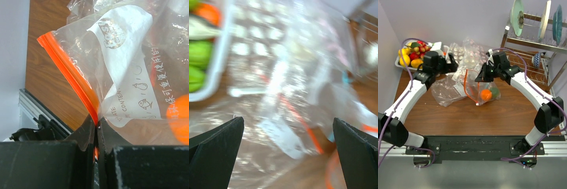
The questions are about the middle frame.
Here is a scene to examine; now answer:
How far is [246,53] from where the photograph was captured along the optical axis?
33.7cm

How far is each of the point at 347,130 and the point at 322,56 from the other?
0.983ft

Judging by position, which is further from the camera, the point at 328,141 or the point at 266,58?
the point at 328,141

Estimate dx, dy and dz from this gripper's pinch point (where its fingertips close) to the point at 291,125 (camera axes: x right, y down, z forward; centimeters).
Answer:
(1.7, 5.2, 23.5)

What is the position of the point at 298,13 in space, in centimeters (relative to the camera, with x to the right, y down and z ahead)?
(3.7, -19.7, 37.4)

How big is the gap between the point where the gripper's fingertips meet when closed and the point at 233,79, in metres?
0.216

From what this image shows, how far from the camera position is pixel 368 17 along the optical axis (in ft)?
1.745

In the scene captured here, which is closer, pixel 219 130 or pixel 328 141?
pixel 219 130

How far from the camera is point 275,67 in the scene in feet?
1.131

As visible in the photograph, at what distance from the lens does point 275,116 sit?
1.254 ft

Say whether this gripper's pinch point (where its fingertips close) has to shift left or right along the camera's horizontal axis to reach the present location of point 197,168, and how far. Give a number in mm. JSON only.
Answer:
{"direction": "left", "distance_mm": 48}

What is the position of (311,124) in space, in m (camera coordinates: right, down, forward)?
(0.068, 0.072, 0.367)

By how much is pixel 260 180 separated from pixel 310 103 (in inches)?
8.18

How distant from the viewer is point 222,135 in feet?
0.353

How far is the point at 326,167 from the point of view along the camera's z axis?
0.401m

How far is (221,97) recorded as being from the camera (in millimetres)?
375

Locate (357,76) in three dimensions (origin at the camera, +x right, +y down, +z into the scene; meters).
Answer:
(0.217, -0.053, 0.434)

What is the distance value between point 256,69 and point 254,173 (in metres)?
0.228

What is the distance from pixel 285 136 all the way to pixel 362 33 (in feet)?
1.449

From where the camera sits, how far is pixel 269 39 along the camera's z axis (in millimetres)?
361

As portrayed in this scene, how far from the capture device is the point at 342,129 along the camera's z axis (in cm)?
11.8

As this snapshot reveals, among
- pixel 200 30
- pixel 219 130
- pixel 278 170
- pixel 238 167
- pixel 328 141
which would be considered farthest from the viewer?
pixel 328 141

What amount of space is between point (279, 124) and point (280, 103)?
0.065 m

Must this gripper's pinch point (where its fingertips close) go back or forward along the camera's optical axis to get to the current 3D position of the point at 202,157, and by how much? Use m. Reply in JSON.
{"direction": "back", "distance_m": 0.063}

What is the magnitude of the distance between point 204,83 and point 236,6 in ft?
0.591

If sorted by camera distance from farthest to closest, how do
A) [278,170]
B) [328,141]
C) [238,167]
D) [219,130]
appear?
[328,141]
[278,170]
[238,167]
[219,130]

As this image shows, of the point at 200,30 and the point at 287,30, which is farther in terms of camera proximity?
the point at 287,30
